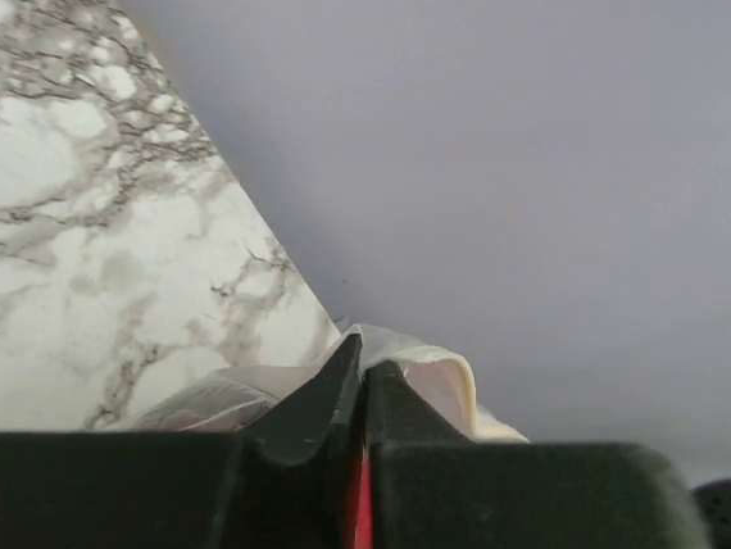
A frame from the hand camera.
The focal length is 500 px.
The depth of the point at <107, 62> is 325 millimetres.
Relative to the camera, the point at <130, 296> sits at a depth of 301 millimetres.
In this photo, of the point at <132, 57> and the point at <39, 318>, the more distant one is the point at <132, 57>.
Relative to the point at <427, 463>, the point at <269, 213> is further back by 406 millimetres.
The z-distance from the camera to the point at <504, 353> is 493 millimetres.
